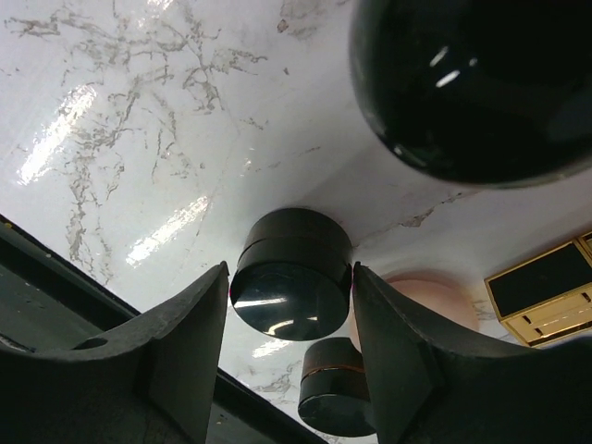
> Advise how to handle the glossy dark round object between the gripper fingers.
Close the fingers gently and evenly around its sides, since its smooth, shiny surface could slip.
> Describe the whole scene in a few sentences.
A gripper reaches over a shiny white surface with grey marble-like veins. Several glossy dark rounded objects sit on it, along with a pale pinkish round item and a black and gold box. A dark edge or strip runs across the lower left.
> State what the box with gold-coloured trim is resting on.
It is resting on the white, marble-patterned surface.
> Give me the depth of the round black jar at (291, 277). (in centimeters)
12.9 centimetres.
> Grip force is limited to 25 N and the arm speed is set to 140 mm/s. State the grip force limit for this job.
The grip force limit is 25 N.
